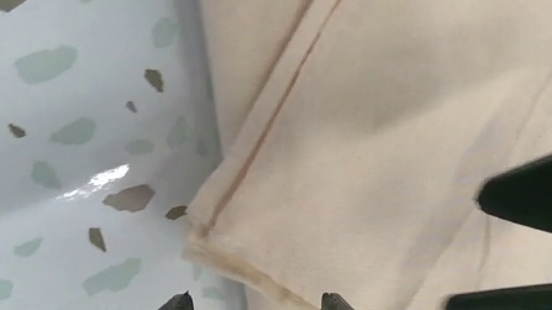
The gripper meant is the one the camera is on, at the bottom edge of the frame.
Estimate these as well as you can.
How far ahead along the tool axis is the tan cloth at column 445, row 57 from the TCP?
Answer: 4.9 inches
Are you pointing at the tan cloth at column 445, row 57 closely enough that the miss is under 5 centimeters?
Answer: No
